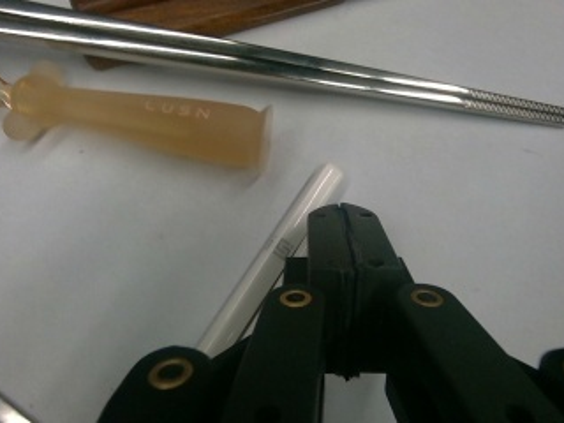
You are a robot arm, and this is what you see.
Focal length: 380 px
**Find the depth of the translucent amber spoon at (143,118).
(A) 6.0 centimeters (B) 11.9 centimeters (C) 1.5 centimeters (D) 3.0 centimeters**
B

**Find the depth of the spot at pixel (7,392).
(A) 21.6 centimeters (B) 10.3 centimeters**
B

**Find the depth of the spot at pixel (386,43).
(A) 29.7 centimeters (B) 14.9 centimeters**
B

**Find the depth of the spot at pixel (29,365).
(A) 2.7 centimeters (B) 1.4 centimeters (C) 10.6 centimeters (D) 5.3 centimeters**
C

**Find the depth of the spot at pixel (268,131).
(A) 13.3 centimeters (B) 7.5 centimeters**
A

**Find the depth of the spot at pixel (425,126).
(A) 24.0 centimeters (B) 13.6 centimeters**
B

